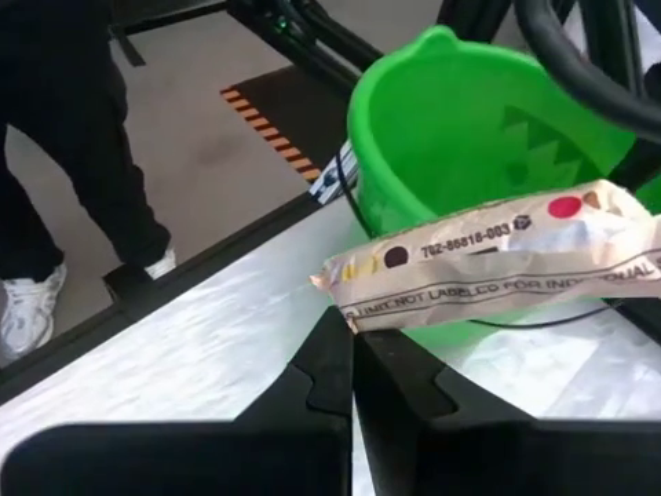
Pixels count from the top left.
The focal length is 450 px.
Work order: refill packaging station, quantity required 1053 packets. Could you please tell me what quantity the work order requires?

The work order requires 1053 packets.

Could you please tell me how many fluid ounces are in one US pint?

16 US fluid ounces

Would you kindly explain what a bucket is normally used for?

A bucket is normally used for holding or carrying things such as liquids or loose items.

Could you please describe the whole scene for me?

A dark gripper is holding a tan printed packet above a pale, shiny work surface, with a bright green container just behind it. Black cables and equipment surround the container. In the background, a person in dark trousers and white shoes is standing on a grey floor.

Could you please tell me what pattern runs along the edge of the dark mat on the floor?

Orange and black stripes

Compared with the tan packet seen at (512,255), is the spot at pixel (306,197) farther from the camera? Answer yes or no.

yes

